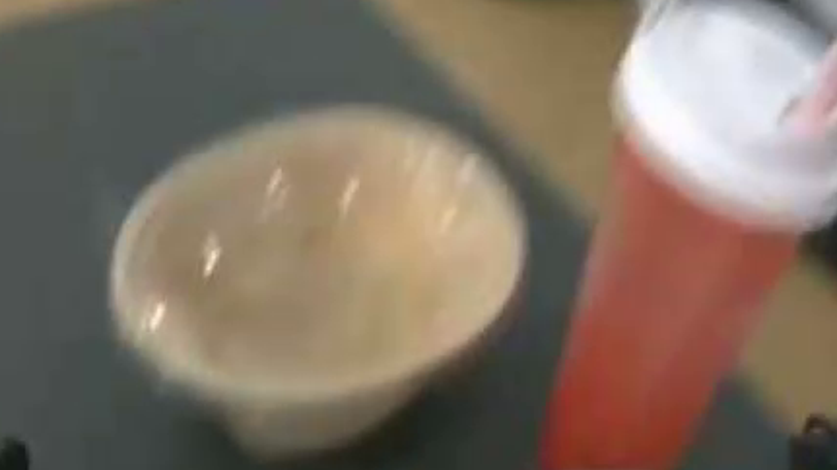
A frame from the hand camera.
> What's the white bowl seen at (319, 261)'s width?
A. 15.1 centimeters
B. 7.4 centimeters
A.
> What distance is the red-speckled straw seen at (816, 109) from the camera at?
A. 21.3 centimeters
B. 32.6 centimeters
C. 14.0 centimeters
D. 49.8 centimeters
B.
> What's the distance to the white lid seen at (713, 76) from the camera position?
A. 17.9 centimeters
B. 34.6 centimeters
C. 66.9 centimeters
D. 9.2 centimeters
B.
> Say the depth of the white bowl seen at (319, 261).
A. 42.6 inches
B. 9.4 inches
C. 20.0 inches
C.
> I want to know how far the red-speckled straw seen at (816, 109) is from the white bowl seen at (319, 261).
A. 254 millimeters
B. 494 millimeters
A.
